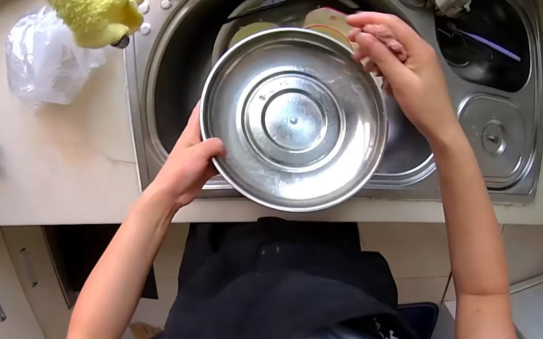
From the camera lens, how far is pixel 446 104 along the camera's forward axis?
25.8 cm

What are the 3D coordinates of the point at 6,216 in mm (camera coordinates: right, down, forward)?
(-627, 81, 550)

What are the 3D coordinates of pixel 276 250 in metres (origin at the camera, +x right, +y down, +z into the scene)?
(0.007, 0.100, 0.383)

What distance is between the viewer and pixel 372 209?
53.7 cm

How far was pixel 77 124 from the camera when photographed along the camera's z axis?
50.7cm

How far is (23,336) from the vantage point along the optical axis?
3.140 feet

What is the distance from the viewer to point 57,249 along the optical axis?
1394mm

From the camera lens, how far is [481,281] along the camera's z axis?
0.28 meters

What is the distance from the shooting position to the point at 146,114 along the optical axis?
50.8 centimetres

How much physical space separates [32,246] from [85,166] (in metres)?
1.06

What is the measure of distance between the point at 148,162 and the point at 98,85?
0.558ft

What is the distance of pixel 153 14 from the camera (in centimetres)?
45.6

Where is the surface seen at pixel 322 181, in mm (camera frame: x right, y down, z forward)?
(65, 14, 404)

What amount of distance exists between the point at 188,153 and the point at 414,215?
0.42m

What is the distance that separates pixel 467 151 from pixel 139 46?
19.20 inches

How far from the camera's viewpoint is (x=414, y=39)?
0.25 m
